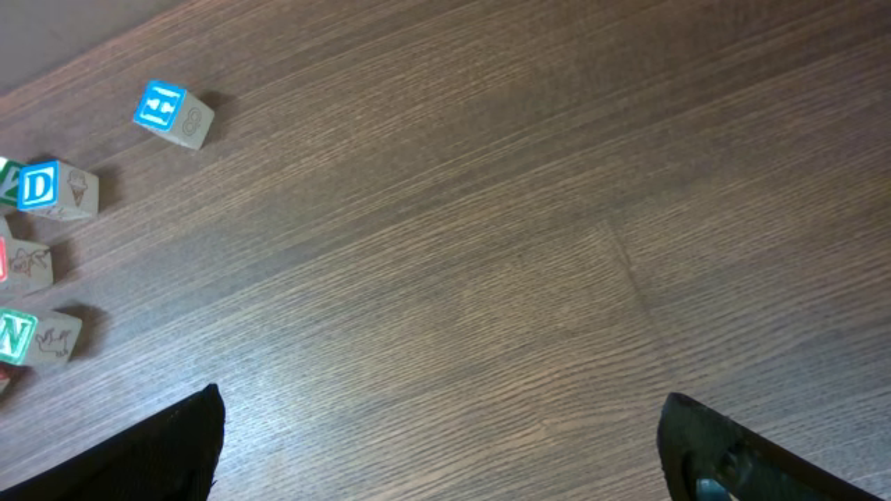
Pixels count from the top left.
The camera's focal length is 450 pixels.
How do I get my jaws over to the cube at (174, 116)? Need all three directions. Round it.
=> Estimate: 17 cm left, 3 cm up and 22 cm forward.
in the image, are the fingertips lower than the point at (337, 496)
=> No.
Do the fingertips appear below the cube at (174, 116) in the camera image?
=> Yes.
